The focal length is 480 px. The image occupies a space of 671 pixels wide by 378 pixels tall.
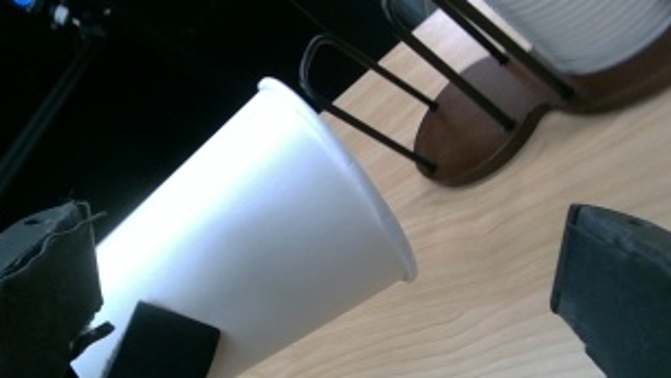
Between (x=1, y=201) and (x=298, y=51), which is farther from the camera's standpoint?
(x=298, y=51)

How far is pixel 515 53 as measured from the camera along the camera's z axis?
0.887ft

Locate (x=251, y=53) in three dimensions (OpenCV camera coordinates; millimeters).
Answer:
(-264, -423, 1476)

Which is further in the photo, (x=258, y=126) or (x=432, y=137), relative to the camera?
(x=432, y=137)

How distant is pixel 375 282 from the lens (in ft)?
0.45

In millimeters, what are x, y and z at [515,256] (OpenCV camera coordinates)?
(100, 38, 280)

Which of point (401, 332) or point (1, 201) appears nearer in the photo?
point (401, 332)

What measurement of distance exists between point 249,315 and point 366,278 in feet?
0.11

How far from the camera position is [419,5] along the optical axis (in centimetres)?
167.8

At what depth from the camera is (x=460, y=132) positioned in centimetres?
35.6

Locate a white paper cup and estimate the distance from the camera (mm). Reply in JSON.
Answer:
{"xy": [260, 247], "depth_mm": 121}

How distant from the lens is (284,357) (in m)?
0.42

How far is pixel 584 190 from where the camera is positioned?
26.6cm

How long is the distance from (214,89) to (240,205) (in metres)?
1.46

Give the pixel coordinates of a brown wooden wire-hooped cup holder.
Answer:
[502, 117]

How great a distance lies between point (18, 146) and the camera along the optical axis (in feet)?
3.56

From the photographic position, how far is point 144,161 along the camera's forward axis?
51.01 inches

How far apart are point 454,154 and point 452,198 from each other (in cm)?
3.1

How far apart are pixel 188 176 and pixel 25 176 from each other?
3.950 ft
